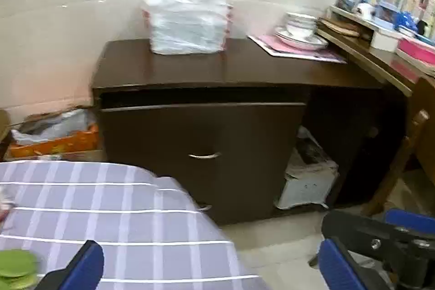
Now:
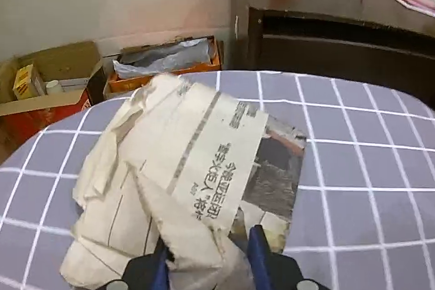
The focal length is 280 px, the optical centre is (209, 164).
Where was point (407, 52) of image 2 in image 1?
[250, 104]
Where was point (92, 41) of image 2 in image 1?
[2, 109]
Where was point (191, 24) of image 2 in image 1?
[81, 93]
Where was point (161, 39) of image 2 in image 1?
[57, 108]
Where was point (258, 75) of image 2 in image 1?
[12, 164]
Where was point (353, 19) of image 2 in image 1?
[185, 83]
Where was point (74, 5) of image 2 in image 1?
out of view
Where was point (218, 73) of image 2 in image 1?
out of view
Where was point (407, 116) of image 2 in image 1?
[98, 184]
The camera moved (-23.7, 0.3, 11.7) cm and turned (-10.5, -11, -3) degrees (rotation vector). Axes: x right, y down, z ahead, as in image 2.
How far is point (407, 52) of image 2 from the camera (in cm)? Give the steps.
Same point in image 1: (250, 104)
Lens distortion: too large to triangulate
Depth ≈ 52.3 cm
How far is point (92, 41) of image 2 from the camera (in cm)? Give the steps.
Same point in image 1: (2, 109)
Lens distortion: too large to triangulate
Depth ≈ 93.6 cm
